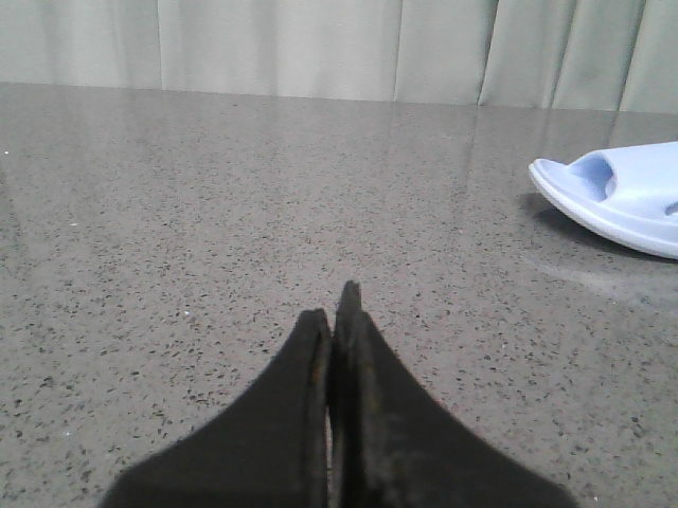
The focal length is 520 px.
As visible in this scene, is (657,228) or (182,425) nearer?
(182,425)

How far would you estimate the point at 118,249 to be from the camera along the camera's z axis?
31.2 cm

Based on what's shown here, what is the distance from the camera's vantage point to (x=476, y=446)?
0.227 feet

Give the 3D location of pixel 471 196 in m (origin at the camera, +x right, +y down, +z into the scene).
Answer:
(0.104, -0.027, 0.411)

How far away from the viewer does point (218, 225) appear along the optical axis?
345 mm

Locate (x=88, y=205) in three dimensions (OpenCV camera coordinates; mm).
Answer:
(-176, -17, 367)

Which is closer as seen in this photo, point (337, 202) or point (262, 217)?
point (262, 217)

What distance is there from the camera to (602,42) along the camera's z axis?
678 millimetres

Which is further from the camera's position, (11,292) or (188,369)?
(11,292)

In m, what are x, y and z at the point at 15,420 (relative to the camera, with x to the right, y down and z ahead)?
(-0.119, 0.070, 0.192)

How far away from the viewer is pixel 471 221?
14.45 inches

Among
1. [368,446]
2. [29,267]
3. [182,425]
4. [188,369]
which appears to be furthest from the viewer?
[29,267]

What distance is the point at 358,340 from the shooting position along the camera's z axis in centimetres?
10.3

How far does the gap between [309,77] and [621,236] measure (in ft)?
1.584

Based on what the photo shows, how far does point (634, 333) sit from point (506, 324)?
61mm

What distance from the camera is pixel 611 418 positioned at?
0.675 ft

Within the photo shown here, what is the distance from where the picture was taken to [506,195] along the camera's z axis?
0.415 m

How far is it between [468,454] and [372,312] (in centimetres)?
19.6

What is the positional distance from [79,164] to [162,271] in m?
0.208

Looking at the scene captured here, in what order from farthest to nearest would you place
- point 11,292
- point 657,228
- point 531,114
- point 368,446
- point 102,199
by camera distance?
point 531,114, point 102,199, point 657,228, point 11,292, point 368,446

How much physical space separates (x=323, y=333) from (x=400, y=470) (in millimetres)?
50

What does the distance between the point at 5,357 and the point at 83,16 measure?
57.6 cm

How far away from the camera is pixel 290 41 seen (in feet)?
2.238
